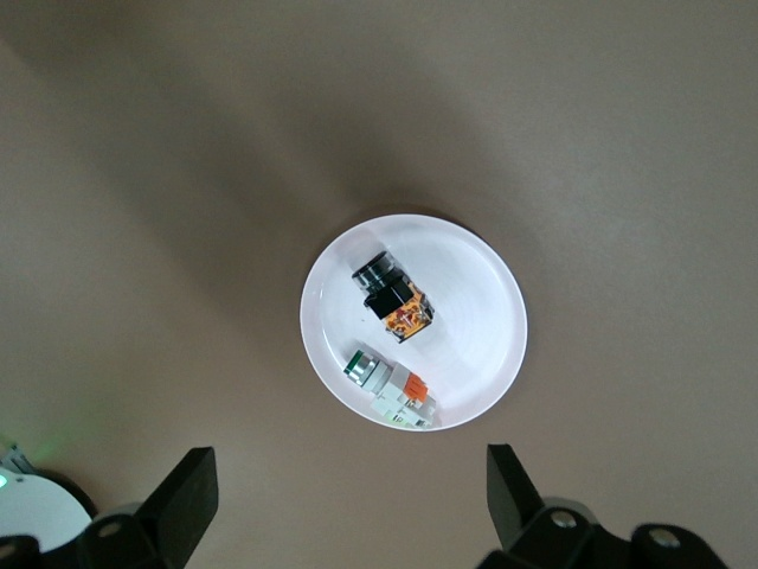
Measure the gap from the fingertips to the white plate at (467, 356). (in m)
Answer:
0.23
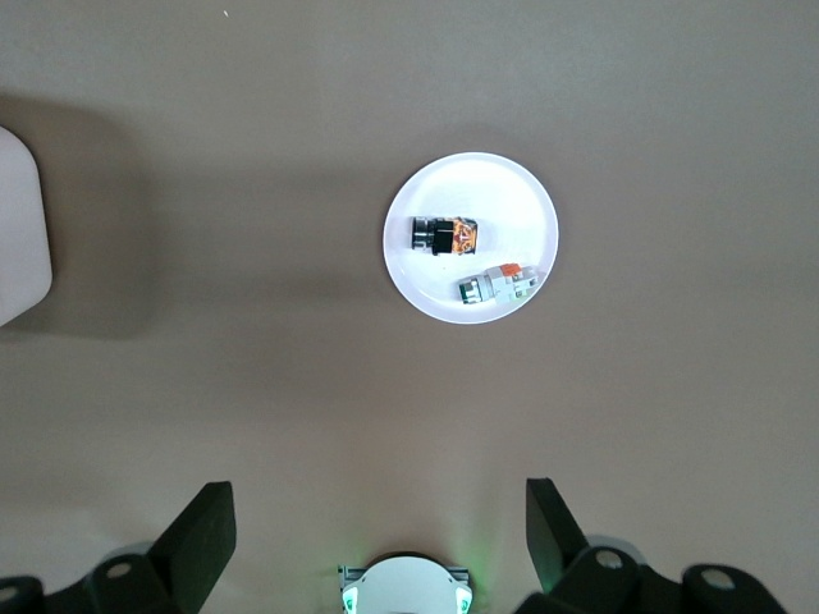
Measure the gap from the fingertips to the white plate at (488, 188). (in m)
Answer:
0.41
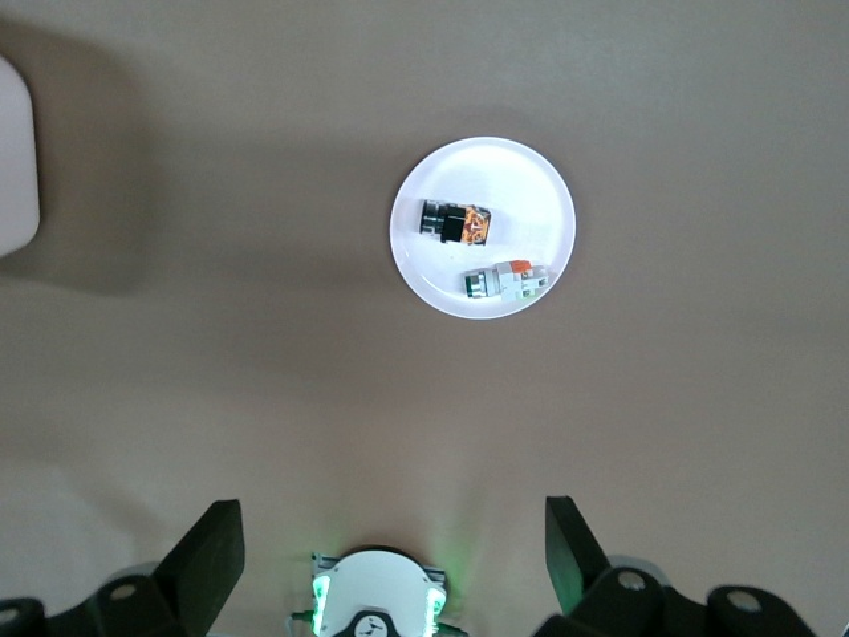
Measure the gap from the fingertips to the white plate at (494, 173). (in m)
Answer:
0.40
